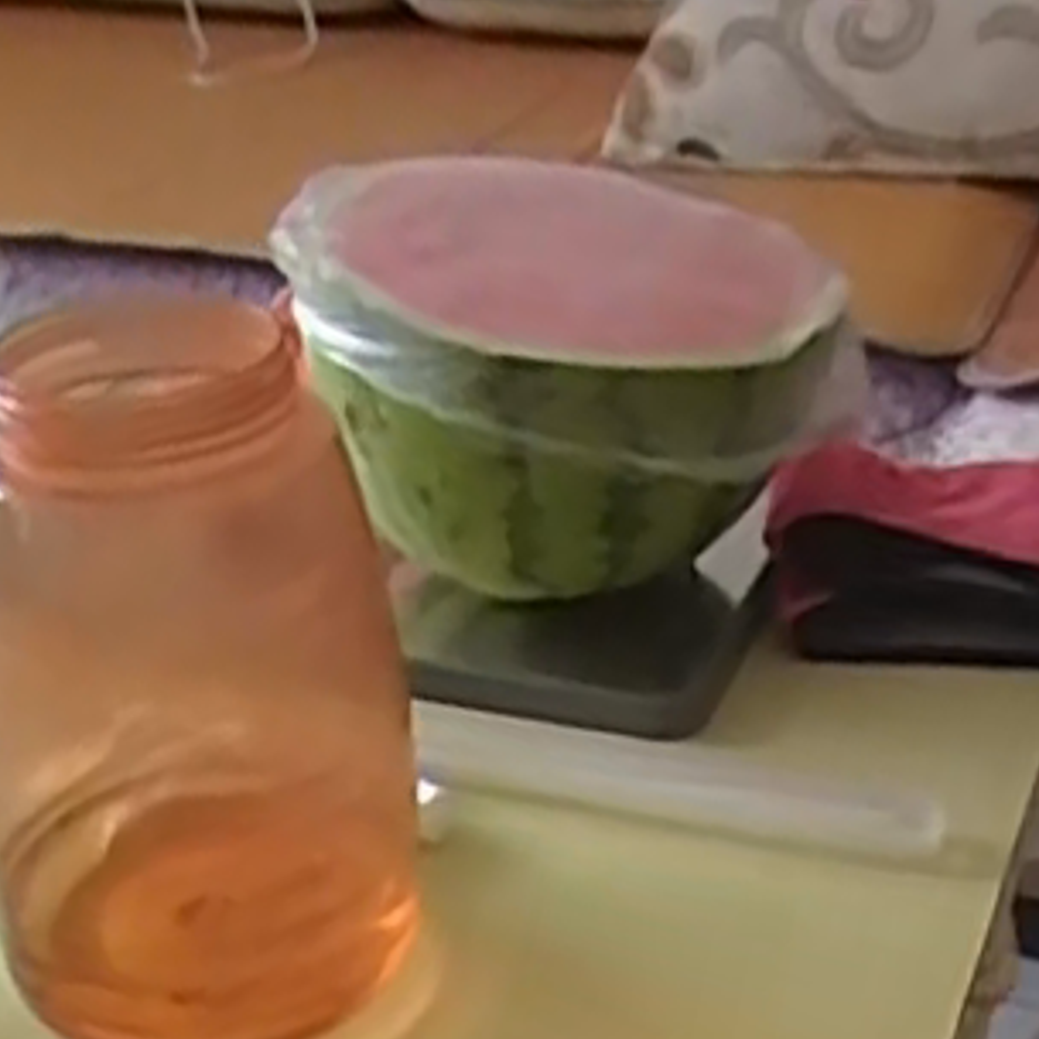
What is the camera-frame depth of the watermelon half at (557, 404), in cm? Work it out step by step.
Edges: (293, 316), (847, 316)
Actual size across the line of sight ~ 20.5 cm
Size in the image = 847 - 293 = 554 px
Focal length ~ 1950 px
Depth = focal length * actual size / size in the image = 1950 * 20.5 / 554 = 72.2 cm
